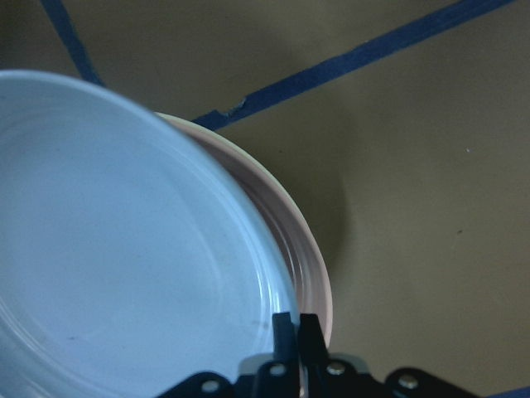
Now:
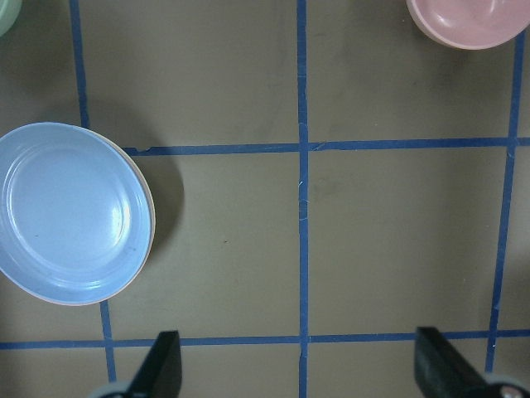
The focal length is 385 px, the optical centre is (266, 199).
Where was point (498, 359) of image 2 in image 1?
out of view
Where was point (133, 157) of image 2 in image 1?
[222, 130]
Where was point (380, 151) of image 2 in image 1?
out of view
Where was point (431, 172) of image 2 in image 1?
out of view
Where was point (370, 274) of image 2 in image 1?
out of view
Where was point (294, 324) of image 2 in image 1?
out of view
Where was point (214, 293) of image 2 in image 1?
[460, 330]
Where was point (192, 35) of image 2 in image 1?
out of view
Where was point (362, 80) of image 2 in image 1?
out of view
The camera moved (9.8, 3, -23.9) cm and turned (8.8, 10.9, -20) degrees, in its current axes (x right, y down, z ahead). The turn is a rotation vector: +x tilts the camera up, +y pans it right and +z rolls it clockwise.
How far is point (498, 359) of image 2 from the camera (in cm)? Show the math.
Same point in image 1: out of view, so can't triangulate
Estimated depth ≈ 48.8 cm
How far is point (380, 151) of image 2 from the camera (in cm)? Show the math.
Same point in image 1: out of view, so can't triangulate
Estimated depth ≈ 43.9 cm
